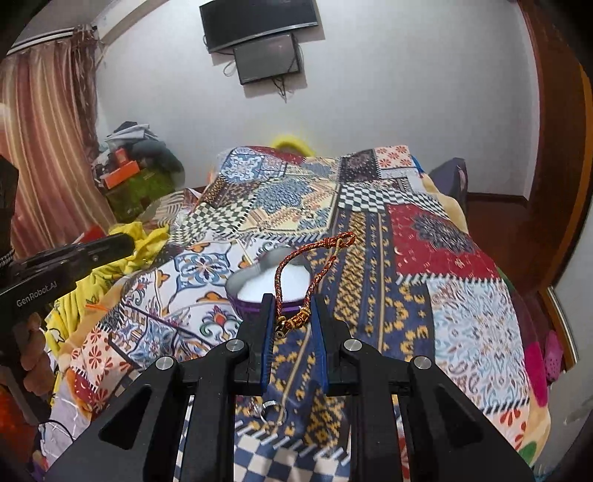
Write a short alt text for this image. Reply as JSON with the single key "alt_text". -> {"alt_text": "A black gripper holds a looped cord above a bed with a colourful patchwork-patterned cover."}
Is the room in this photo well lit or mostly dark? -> Fairly well lit
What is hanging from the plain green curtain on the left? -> The curtain isn't plain green; it's striped in reddish and tan tones.
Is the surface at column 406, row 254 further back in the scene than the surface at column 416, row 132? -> no
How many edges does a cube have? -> 12 edges
